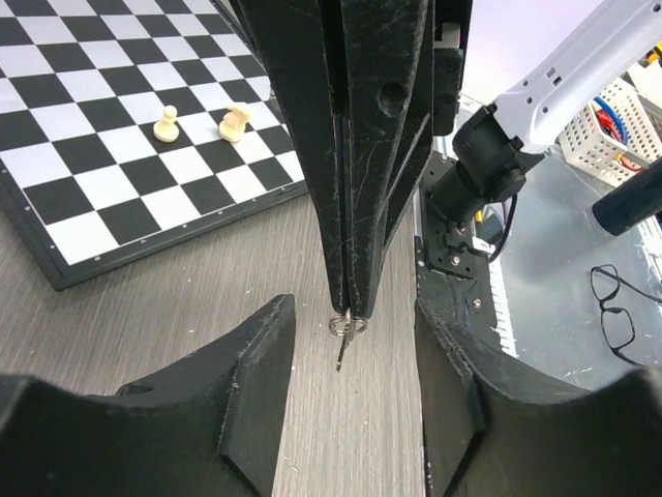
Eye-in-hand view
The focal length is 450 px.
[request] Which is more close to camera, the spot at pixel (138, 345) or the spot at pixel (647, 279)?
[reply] spot at pixel (138, 345)
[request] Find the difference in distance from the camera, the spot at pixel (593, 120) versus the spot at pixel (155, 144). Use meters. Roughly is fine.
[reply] 0.35
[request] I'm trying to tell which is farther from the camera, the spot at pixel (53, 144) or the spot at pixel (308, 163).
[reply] spot at pixel (53, 144)
